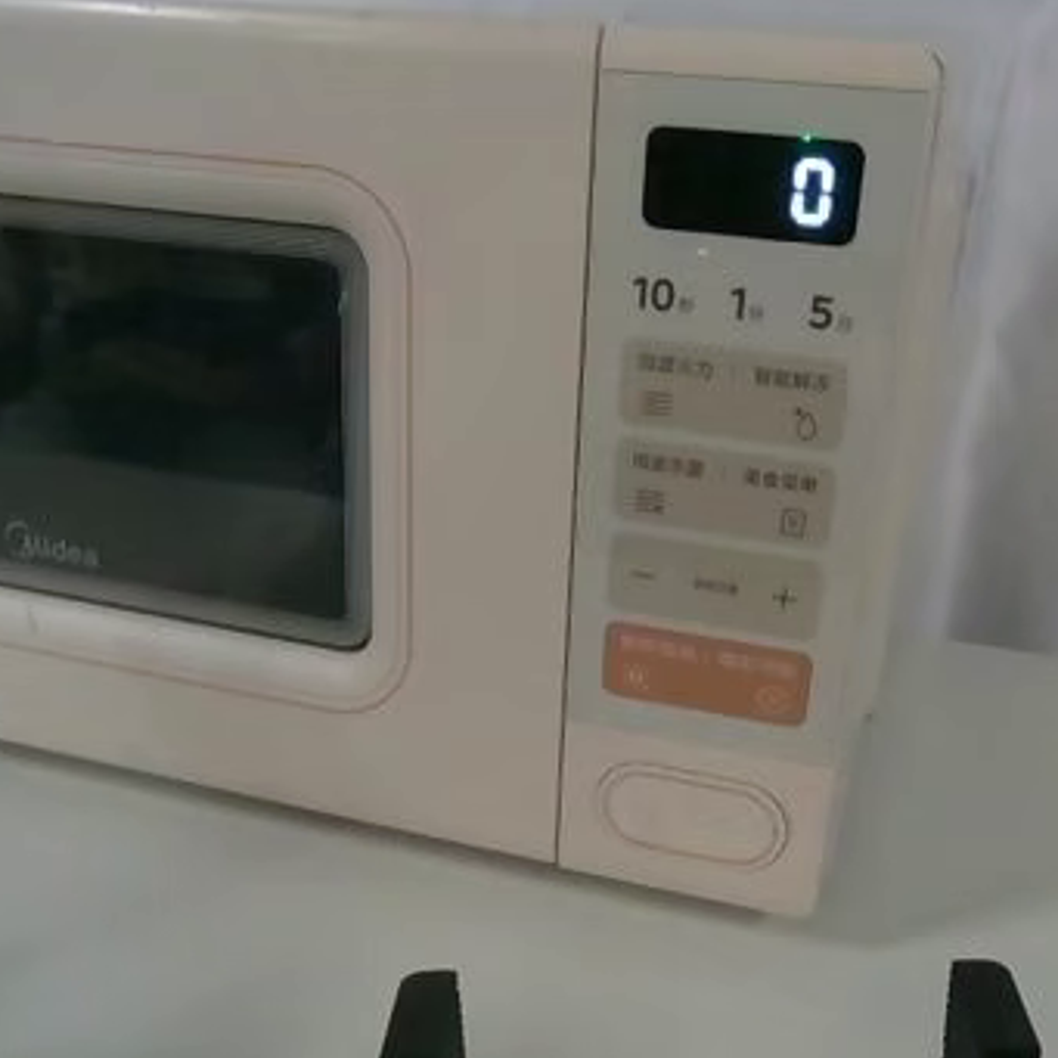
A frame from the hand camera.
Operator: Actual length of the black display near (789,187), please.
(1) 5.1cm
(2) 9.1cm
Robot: (1)
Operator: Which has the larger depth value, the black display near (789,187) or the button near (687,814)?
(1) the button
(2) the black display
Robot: (1)
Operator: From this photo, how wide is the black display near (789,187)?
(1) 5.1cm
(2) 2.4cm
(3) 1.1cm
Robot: (2)
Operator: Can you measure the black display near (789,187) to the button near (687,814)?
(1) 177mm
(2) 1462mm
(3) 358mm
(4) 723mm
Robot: (1)
